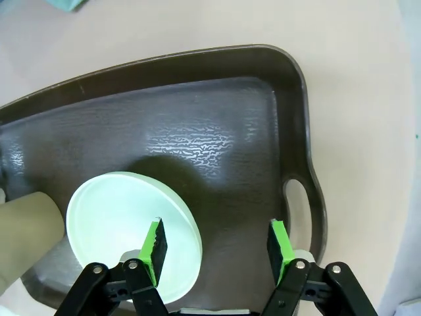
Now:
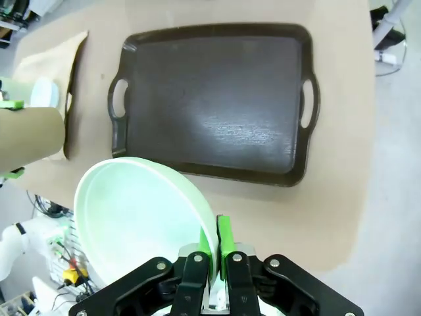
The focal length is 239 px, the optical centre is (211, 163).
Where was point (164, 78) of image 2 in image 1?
[38, 185]
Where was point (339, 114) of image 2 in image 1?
[353, 223]
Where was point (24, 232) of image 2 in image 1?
out of view
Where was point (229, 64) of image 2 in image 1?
[129, 157]
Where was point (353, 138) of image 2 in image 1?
[372, 253]
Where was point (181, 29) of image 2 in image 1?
[30, 98]
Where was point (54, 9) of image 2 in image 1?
out of view
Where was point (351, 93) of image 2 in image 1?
[378, 180]
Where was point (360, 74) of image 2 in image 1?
[395, 139]
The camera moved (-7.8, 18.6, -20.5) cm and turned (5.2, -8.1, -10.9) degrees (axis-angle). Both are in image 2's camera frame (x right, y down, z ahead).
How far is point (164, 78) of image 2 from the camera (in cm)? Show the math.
Match in image 1: (38, 185)
Lens distortion: too large to triangulate
Depth by eye ≈ 46.2 cm
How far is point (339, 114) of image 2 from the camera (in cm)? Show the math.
Match in image 1: (353, 223)
Lens distortion: too large to triangulate
Depth by eye ≈ 37.2 cm
